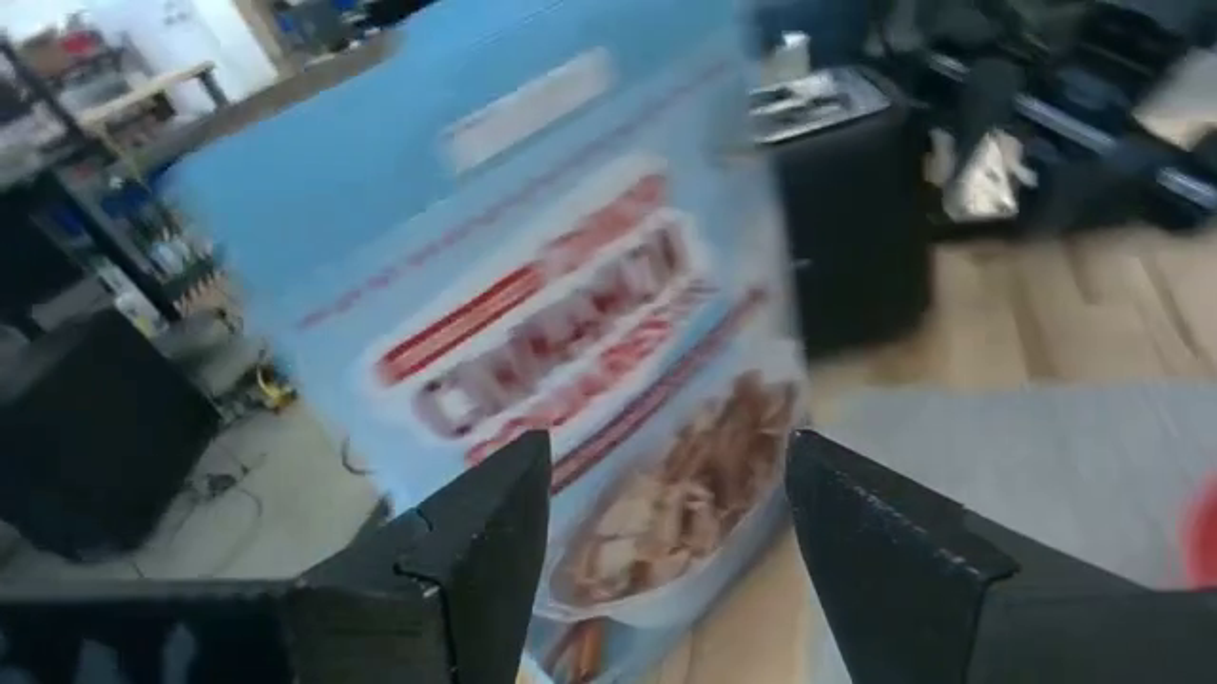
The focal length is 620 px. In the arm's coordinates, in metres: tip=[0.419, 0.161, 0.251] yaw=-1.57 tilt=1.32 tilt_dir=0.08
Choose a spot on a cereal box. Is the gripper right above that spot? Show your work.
Cereal box: pixel (554, 361)
Where the gripper would land: below the picture
Offset right in the picture: about -0.044 m
Offset up in the picture: about 0.094 m
Picture right, in the arm's axes = (cos(yaw), sin(yaw)) = (cos(-1.57), sin(-1.57)) = (0.001, -1.000)
Picture up, in the arm's axes = (-sin(yaw), cos(yaw)) = (1.000, 0.001)
Move = offset right * picture right + offset up * picture up = -0.044 * (0.001, -1.000) + 0.094 * (1.000, 0.001) = (0.094, 0.044) m
Target = tip + move = (0.419, 0.161) + (0.094, 0.044) = (0.513, 0.205) m
Distance to move = sqrt(0.094^2 + 0.044^2) = 0.104 m
Lined up (within 0.02 m)? 0.104 >= 0.02, so no
